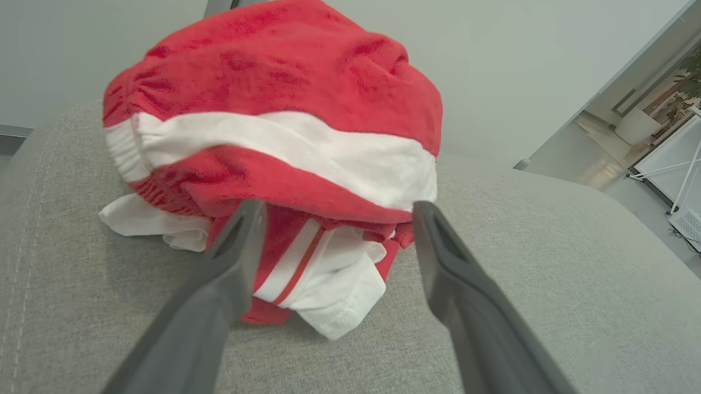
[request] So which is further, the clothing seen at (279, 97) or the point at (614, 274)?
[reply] The point at (614, 274).
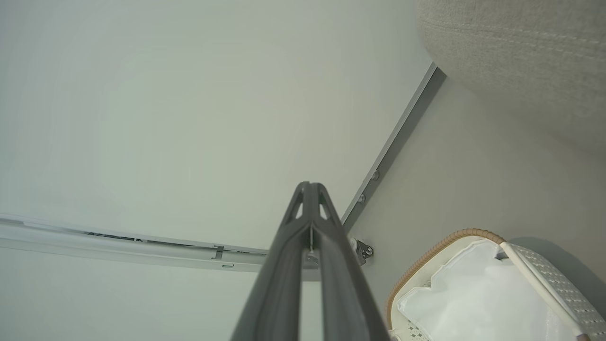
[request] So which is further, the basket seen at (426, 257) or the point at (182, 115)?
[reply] The point at (182, 115).
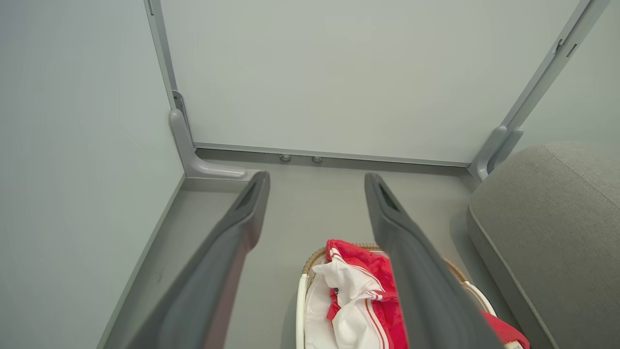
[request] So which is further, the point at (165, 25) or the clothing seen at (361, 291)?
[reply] The point at (165, 25).
